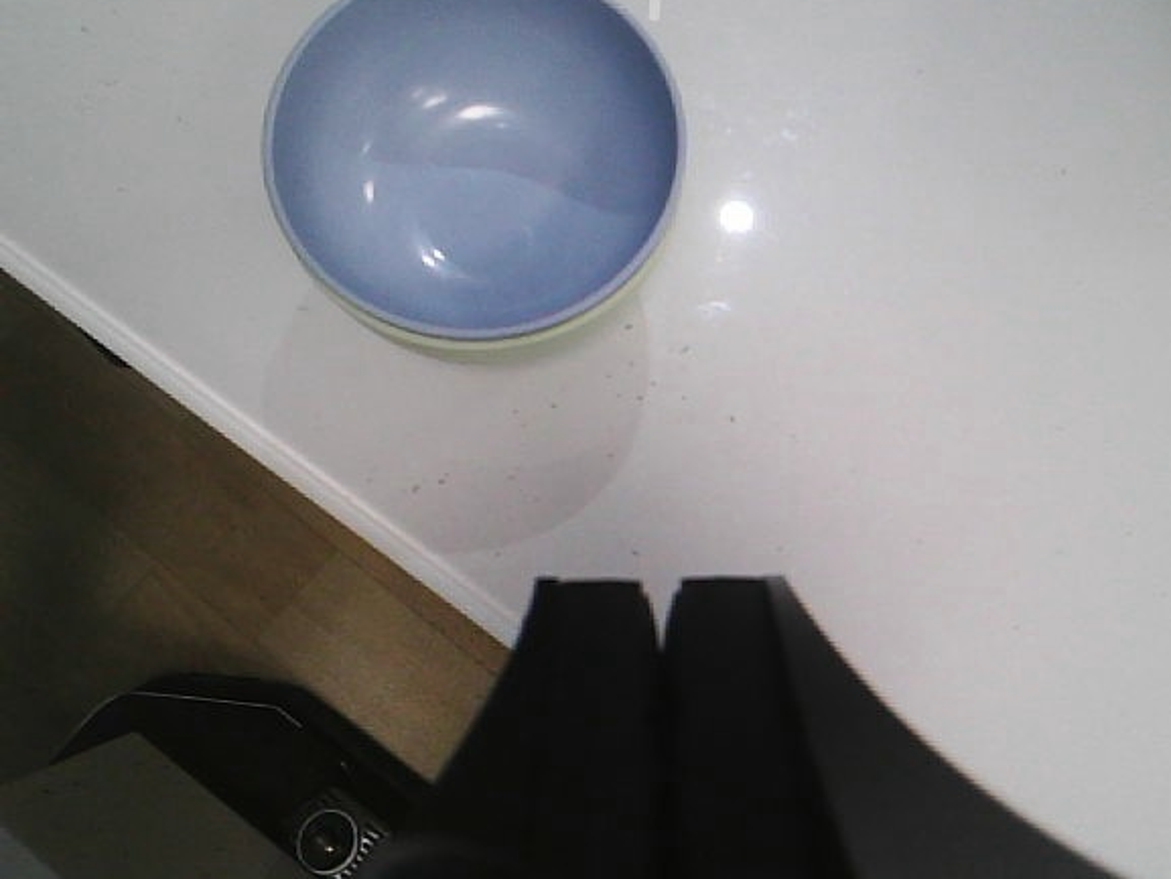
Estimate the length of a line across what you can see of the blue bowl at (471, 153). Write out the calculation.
Actual size ≈ 13.2 cm
Edge pixels: (264, 151), (680, 151)
Size in pixels = 680 − 264 = 416 px
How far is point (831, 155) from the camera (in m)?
0.413
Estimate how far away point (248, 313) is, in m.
0.376
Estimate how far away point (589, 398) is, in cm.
36.7
